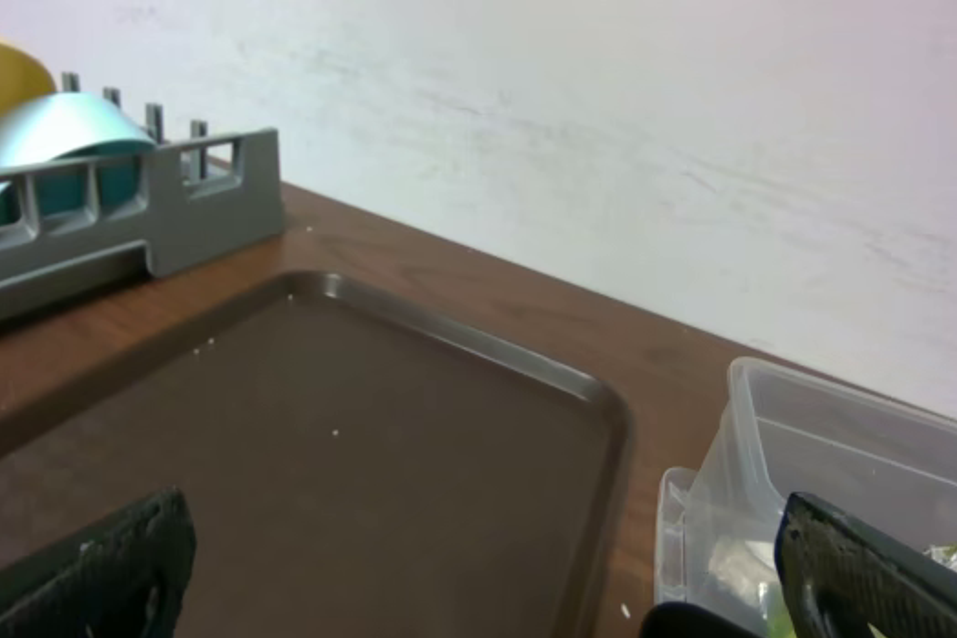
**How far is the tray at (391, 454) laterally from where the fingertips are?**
It's 51 mm to the left.

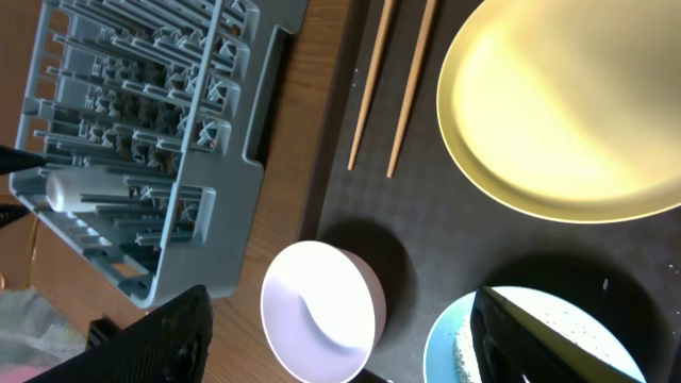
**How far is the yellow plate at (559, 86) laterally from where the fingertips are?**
It's 156 mm to the right.

